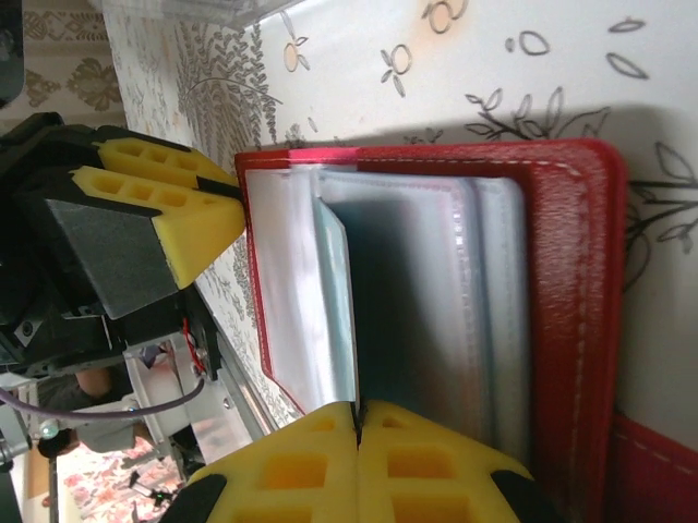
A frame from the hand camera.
Query: Distance of the card holder located at (567,305) from the lens?
Result: approx. 2.5in
Query: Estimate the real-world distance between the card holder located at (567,305) and the point at (278,166).
Result: approx. 4.1in
Query: Estimate the camera's range to the point at (446,216).
Result: approx. 3.0in
Query: Tell me the distance from the viewpoint to the point at (91,474).
Result: approx. 144.4in
Query: Is the point at (278,166) further away from the camera than the point at (596,427)? Write 1 for yes and 0 for no.
Result: 1
